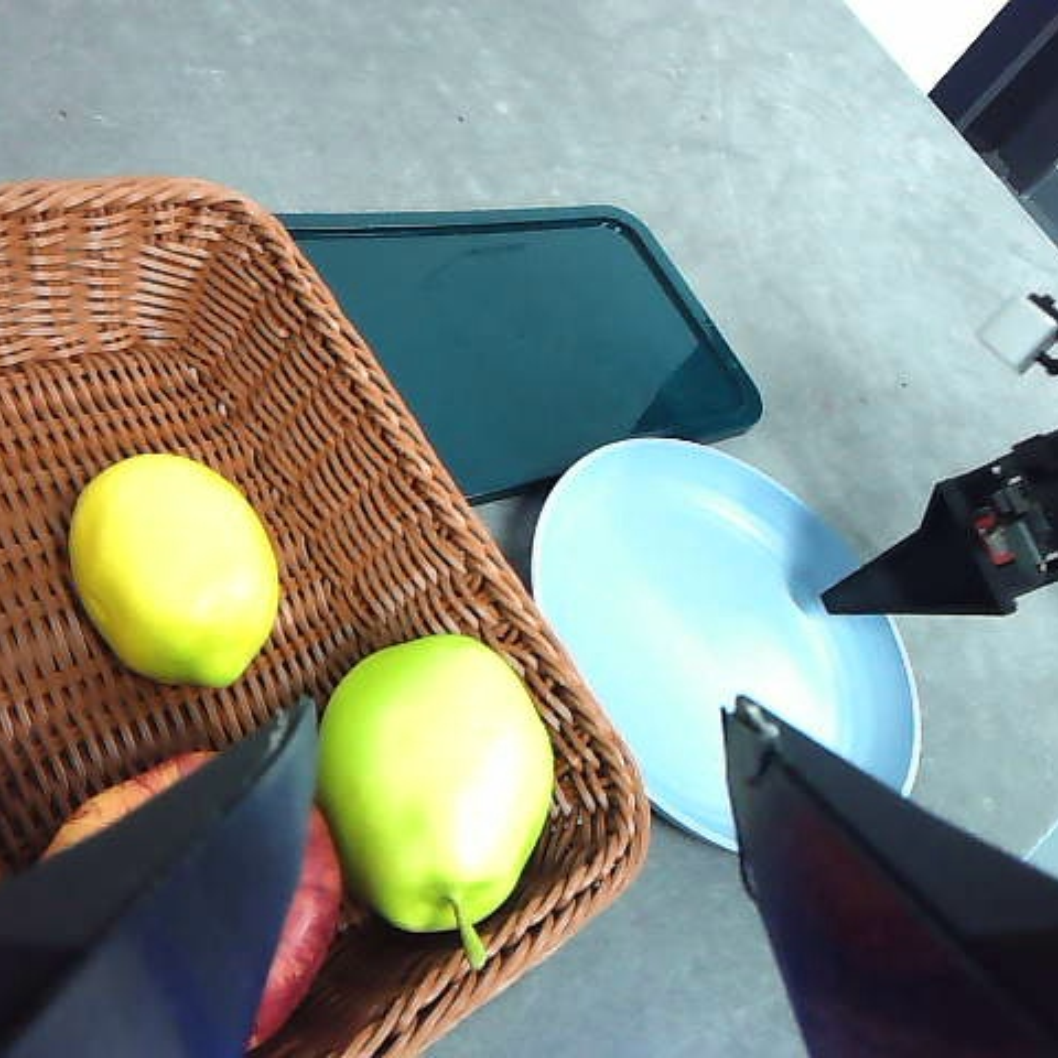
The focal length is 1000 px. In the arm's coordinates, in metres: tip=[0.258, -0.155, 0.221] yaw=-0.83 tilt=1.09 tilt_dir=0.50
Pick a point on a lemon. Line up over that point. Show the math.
Lemon: at (173, 567)
Spot straight below the gripper: (214, 1049)
Error right in the picture ≈ -0.045 m
Error up in the picture ≈ 0.111 m
Picture right, in the arm's axes = (cos(yaw), sin(yaw)) = (cos(-0.83), sin(-0.83)) = (0.675, -0.738)
Picture up, in the arm's axes = (-sin(yaw), cos(yaw)) = (0.738, 0.675)
Move = error right × picture right + error up × picture up = -0.045 × (0.675, -0.738) + 0.111 × (0.738, 0.675) = (0.052, 0.108) m
New position = tip + move = (0.258, -0.155) + (0.052, 0.108) = (0.310, -0.047) m
Length of the move = √(0.052² + 0.108²) = 0.120 m
Lined up to begin with (within 0.02 m)? 0.120 ≥ 0.02, so no
